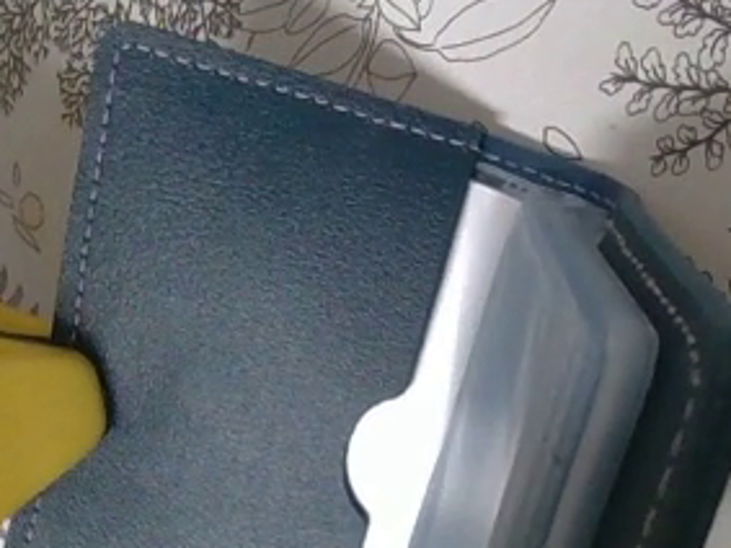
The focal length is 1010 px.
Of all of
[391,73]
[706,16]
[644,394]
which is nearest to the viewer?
[644,394]

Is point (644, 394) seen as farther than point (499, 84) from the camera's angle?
No

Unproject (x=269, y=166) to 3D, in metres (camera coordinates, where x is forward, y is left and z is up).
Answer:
(0.152, 0.013, 0.015)

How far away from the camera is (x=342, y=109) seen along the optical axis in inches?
5.83

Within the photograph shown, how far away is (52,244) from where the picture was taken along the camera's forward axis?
0.691ft

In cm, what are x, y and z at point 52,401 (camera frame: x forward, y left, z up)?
(16.0, 4.8, -2.0)

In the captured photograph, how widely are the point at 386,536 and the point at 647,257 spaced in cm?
8.6

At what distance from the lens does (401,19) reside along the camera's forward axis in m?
0.157

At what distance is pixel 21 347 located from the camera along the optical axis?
162mm

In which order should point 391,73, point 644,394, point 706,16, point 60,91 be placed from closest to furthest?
point 644,394 < point 706,16 < point 391,73 < point 60,91

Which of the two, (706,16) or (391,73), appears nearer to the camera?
(706,16)

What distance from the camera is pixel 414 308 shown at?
0.492 feet

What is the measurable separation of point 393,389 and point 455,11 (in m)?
0.056

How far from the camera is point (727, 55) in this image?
0.127m

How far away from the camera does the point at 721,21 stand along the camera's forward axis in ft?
0.416

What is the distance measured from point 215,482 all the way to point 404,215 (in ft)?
0.177

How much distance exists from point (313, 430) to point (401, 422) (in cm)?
1.4

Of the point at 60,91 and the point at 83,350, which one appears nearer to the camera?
the point at 83,350

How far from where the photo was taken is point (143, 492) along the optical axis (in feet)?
0.552

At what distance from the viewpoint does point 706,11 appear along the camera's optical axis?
0.128 meters

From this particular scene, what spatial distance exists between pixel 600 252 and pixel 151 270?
8.4 centimetres

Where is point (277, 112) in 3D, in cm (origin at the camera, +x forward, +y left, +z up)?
(15.0, 1.2, 2.3)

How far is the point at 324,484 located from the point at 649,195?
6.8 centimetres
